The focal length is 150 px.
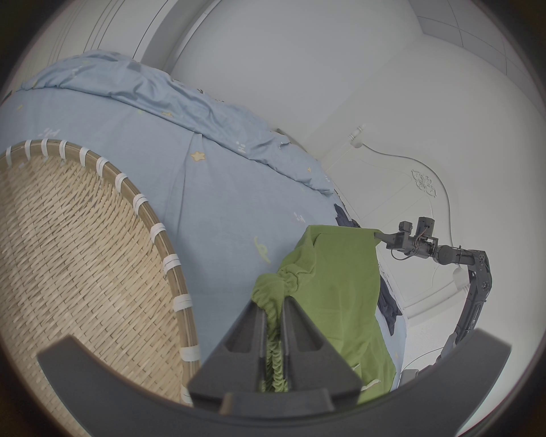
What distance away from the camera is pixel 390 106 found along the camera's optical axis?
0.86m

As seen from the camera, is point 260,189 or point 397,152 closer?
point 260,189

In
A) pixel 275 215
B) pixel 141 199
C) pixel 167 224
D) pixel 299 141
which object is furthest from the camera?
pixel 299 141

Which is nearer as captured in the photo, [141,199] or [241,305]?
[141,199]

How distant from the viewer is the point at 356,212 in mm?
1003

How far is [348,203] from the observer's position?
1.06 meters

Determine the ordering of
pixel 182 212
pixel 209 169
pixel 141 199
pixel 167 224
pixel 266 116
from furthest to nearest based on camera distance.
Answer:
pixel 266 116, pixel 209 169, pixel 182 212, pixel 167 224, pixel 141 199

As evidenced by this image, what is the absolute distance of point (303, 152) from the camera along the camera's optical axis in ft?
2.52

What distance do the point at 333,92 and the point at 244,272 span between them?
1872 mm

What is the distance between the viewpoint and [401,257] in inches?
28.47

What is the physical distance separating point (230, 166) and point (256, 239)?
0.20m

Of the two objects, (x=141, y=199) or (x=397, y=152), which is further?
(x=397, y=152)

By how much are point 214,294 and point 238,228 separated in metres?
0.11

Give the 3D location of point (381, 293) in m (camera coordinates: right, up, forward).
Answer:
(0.455, -0.313, 0.489)

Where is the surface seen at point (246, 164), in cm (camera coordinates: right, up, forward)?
(-7.6, 15.4, 40.3)

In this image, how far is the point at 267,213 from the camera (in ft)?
1.06

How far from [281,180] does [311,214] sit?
15.7cm

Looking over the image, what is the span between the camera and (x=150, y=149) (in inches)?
7.92

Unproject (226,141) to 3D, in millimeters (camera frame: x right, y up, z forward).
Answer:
(-135, 228, 392)

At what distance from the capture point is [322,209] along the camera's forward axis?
2.043 feet

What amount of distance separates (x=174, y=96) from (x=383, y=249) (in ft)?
4.12

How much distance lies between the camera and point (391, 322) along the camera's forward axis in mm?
399

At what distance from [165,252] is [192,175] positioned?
0.20m
